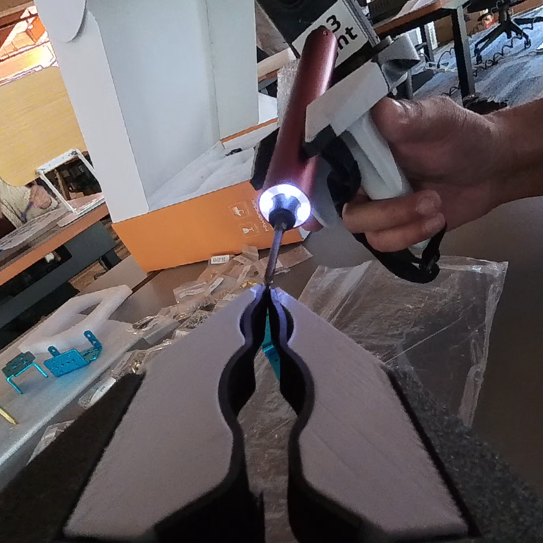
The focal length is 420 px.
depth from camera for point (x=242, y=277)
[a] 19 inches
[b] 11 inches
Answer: a
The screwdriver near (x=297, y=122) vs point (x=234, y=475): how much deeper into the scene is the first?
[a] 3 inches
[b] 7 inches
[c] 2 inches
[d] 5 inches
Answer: d
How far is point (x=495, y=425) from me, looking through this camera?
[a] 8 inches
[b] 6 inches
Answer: a
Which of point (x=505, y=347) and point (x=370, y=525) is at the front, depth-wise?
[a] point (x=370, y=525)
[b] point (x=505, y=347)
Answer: a
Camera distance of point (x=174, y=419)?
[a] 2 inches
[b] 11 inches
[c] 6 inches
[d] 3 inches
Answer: d
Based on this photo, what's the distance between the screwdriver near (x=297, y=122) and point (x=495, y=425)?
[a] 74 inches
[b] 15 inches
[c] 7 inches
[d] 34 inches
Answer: c
